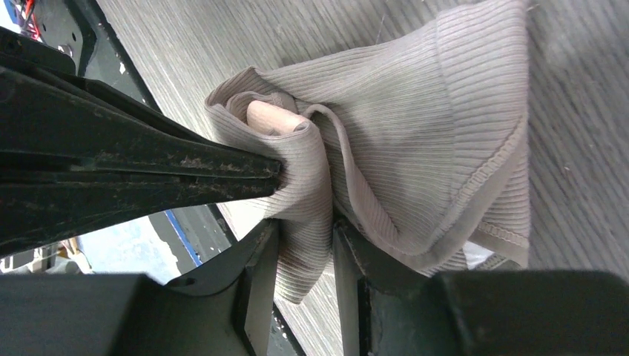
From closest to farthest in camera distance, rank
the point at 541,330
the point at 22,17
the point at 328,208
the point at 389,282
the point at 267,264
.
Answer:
the point at 541,330 → the point at 389,282 → the point at 267,264 → the point at 328,208 → the point at 22,17

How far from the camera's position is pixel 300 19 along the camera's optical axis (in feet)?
0.419

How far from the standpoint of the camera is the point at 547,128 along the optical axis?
0.091m

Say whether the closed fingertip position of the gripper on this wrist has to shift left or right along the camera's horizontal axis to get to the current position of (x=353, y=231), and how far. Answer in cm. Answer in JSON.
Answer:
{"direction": "right", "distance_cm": 1.9}

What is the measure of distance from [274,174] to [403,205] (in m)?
0.046

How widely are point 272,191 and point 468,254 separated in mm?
77

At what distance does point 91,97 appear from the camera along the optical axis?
0.092 m

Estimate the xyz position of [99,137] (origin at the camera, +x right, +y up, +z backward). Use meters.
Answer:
(-0.049, 0.010, -0.074)

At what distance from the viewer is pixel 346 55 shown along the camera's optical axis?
113mm

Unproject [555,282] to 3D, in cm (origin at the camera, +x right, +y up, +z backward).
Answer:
(2.6, -1.1, -3.4)

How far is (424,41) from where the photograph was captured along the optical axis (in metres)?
0.087

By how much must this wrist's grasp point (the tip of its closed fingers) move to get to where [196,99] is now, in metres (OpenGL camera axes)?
(-0.065, 0.068, -0.042)

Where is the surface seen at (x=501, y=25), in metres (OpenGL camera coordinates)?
(0.045, 0.037, -0.076)

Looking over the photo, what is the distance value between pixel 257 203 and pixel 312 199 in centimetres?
2.4

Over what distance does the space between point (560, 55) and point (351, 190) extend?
0.230 feet

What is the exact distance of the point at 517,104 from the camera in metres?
0.074

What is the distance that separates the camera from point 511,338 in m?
0.031

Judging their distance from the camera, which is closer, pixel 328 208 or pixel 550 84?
pixel 550 84

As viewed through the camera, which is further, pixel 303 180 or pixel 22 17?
pixel 22 17

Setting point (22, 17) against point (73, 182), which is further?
point (22, 17)

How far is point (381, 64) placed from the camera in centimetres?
9.9

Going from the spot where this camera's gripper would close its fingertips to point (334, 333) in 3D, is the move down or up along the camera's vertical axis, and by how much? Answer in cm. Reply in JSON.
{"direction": "down", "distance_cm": 7.3}

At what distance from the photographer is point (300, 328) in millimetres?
214

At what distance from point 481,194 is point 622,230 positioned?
46 millimetres

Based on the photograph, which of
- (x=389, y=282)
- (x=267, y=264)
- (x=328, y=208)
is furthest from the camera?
(x=328, y=208)

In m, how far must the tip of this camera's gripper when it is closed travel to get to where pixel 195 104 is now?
0.102

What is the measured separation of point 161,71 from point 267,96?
109 mm
